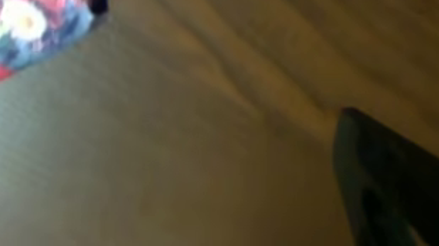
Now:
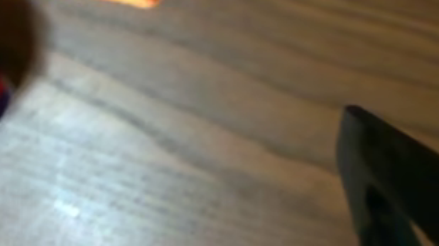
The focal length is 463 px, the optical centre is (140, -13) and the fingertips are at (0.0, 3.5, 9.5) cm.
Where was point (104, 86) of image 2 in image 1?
[200, 11]
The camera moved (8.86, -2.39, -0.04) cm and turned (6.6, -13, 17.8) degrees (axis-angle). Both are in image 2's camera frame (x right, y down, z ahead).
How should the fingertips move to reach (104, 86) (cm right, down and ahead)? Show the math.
In image 1: (200, 11)
Lens distortion: small
Without the rotation = (200, 11) rotated by (-6.6, 13, -17.8) degrees = (325, 29)
Parallax in x = 325 - 104 = 221 px
Pixels from centre = 325 - 140 = 185 px
Depth = (focal length × move right - pixels from centre × move ahead) / parallax = (463 × 8.86 - 185 × (-0.04)) / 221 = (4102.18 - (-7.4)) / 221 = 4109.58 / 221 = 18.6 cm
Right of the camera = (x - centre x) × depth / focal length = (104 - 140) × 18.6 / 463 = -1.4 cm
Down from the camera = (y - centre y) × depth / focal length = (86 - (-13)) × 18.6 / 463 = 4.0 cm
Offset = (right, down, depth) - fingertips = (-1.4, 4.0, 18.6) - (0.0, 3.5, 9.5) = (-1.4, 0.5, 9.1) cm
Between the fingers? no
